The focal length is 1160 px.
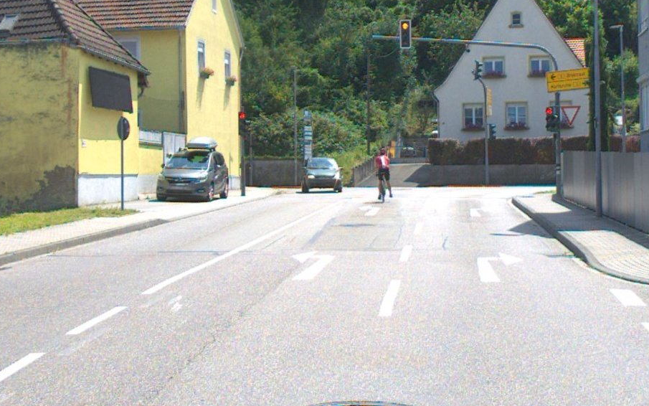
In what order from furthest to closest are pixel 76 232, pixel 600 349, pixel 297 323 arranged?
pixel 76 232 > pixel 297 323 > pixel 600 349

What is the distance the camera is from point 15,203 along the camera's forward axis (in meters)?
34.5

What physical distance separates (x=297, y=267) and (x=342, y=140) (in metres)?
55.8

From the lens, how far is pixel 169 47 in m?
44.6

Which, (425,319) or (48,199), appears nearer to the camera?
(425,319)

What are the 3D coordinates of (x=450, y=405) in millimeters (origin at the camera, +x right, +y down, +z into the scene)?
(793, 1208, 7287)

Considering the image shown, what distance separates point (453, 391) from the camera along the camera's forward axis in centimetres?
773

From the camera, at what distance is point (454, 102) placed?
69128 mm

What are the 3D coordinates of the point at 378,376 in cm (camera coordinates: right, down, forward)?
(39, 119, 834)

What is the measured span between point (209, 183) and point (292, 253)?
19953 millimetres

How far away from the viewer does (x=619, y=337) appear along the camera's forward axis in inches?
395

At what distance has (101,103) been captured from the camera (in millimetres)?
34459

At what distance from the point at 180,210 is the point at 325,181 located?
48.3 feet

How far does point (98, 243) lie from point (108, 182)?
1405cm

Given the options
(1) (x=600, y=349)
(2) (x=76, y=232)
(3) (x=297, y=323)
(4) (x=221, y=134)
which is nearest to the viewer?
(1) (x=600, y=349)

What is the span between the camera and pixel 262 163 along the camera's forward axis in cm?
6668

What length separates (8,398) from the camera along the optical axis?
7768mm

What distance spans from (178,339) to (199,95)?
36.4 m

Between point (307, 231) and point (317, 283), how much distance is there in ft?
32.9

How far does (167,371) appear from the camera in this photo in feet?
28.0

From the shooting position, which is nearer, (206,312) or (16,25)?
(206,312)

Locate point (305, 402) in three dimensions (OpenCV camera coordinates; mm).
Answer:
(-116, 1203, 7403)

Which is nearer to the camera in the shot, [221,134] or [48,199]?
[48,199]
